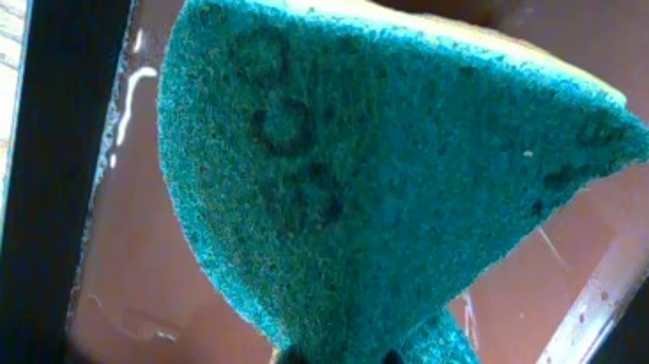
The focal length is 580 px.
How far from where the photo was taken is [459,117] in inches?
3.01

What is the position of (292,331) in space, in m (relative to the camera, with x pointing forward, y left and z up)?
(0.087, 0.005, -0.022)

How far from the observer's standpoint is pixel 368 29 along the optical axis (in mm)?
75

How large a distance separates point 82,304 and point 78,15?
108 millimetres

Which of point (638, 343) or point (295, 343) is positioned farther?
point (638, 343)

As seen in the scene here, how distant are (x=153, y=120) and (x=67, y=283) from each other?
6.8 centimetres

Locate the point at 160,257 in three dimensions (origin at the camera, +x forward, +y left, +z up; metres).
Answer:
(0.194, 0.055, -0.025)

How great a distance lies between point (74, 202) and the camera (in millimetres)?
180

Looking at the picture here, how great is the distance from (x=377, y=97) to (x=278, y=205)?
0.070 ft

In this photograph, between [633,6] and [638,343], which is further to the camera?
[638,343]

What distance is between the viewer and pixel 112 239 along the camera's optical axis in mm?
193

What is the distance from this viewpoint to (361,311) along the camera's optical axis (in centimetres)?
8.2

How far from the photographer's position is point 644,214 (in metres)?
0.170

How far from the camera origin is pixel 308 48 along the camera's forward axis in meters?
0.076

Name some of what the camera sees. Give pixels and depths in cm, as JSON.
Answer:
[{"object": "green sponge", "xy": [372, 174], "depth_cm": 7.8}]

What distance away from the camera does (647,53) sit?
0.496 ft

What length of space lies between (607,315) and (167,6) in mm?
167
